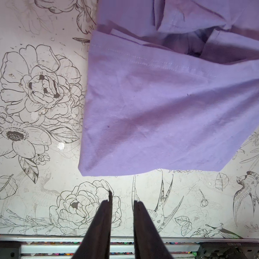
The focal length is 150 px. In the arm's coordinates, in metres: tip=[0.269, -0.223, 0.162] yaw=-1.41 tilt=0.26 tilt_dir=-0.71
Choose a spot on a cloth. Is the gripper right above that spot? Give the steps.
Cloth: at (169, 112)
Spot straight below the gripper: (106, 136)
Error right in the image ≈ 0.088 m
Error up in the image ≈ 0.034 m
Image right, in the arm's axes = (cos(yaw), sin(yaw)) = (cos(-1.41), sin(-1.41)) = (0.160, -0.987)
Image up, in the arm's axes = (-sin(yaw), cos(yaw)) = (0.987, 0.160)
Move = error right × image right + error up × image up = 0.088 × (0.160, -0.987) + 0.034 × (0.987, 0.160) = (0.048, -0.081) m
Target = tip + move = (0.269, -0.223) + (0.048, -0.081) = (0.317, -0.304) m
Length of the move = √(0.048² + (-0.081)²) = 0.094 m
Lined up (within 0.02 m)? 0.094 ≥ 0.02, so no
